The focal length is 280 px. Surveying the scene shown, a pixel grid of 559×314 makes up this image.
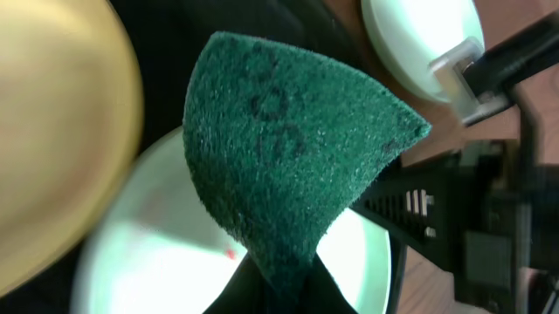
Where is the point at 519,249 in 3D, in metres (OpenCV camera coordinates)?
(0.099, 0.038, 0.117)

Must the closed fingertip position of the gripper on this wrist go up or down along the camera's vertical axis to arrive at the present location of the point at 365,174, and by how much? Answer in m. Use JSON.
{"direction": "up", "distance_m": 0.029}

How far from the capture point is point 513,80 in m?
0.124

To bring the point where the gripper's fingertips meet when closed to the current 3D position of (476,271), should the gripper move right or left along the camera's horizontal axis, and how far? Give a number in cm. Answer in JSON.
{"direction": "right", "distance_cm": 8.9}

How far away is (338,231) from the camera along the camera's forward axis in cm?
20.7

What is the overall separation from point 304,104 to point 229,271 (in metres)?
0.125

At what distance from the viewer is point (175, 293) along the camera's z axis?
5.80 inches

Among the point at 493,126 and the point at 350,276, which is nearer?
the point at 350,276

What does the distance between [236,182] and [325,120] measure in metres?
0.027

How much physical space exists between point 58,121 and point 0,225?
1.89 inches

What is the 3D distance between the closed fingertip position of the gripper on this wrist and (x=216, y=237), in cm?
7.5

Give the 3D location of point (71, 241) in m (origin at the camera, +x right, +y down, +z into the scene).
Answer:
(-0.089, 0.035, 0.118)

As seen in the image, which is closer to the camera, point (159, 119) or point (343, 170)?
point (343, 170)

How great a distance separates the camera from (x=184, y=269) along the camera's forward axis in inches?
5.94

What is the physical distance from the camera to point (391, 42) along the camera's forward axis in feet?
0.900

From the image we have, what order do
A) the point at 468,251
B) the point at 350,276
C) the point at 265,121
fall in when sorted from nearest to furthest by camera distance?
the point at 265,121 < the point at 468,251 < the point at 350,276

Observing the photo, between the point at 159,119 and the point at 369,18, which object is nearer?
the point at 159,119

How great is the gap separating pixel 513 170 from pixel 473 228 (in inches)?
1.27

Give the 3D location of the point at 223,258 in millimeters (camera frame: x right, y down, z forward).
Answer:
(-33, 57, 161)

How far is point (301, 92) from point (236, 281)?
0.048 m

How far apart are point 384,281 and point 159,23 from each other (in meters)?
0.230

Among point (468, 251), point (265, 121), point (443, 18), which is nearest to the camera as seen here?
point (265, 121)

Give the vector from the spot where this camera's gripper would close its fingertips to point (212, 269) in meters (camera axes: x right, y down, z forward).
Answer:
(-0.037, 0.028, 0.062)

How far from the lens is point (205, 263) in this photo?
0.156 metres

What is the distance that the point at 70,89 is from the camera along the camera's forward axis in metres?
0.131

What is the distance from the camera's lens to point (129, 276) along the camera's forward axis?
0.450 feet

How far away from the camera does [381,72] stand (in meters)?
0.263
